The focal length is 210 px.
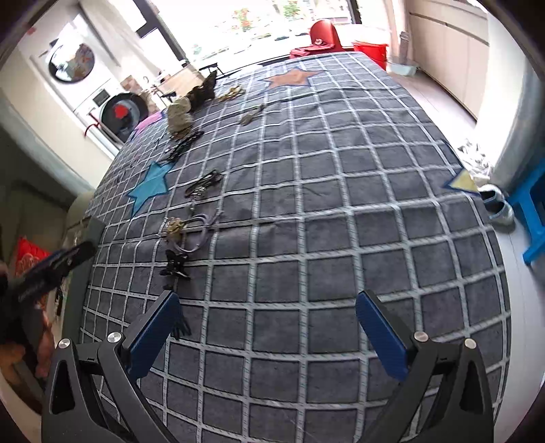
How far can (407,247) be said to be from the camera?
13.7 cm

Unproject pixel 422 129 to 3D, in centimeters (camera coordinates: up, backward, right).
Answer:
(12.8, -18.2, 19.3)

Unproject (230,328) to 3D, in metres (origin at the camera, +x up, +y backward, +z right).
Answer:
(-0.077, -0.156, -0.029)

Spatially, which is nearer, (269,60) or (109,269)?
(109,269)

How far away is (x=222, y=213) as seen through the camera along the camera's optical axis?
0.706ft

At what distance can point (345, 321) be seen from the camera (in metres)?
0.131

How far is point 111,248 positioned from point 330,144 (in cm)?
34.9

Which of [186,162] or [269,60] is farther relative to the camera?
[269,60]

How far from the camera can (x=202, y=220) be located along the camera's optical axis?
220mm

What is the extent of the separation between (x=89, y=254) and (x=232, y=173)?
0.186 metres

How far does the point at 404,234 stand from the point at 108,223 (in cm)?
44.5

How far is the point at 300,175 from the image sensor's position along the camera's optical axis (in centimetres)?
20.4

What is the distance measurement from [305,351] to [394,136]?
0.236m

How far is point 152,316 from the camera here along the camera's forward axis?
0.080 meters

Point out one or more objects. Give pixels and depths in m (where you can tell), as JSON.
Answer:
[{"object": "black bow clip", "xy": [175, 263], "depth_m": 0.191}, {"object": "purple cord", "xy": [191, 232]}, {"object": "blue stool", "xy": [531, 211]}]

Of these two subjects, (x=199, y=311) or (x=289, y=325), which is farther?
(x=199, y=311)

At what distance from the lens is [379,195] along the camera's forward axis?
0.165 metres

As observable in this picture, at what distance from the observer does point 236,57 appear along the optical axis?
1540 millimetres
